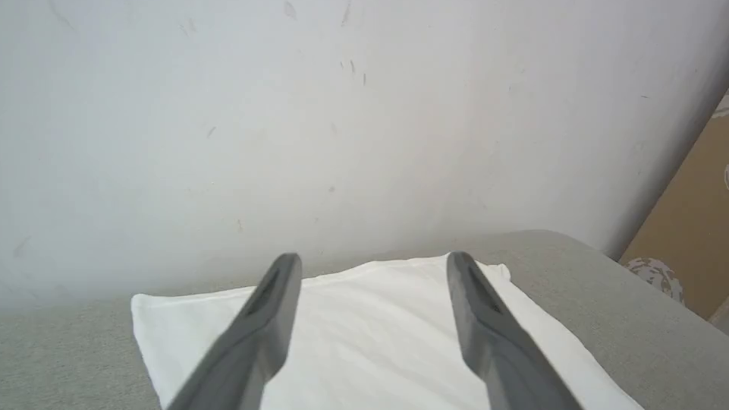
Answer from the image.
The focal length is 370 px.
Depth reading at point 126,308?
0.343 m

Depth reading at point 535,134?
0.654 m

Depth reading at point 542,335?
0.359 m

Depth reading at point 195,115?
0.409 m

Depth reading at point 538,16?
0.532 m

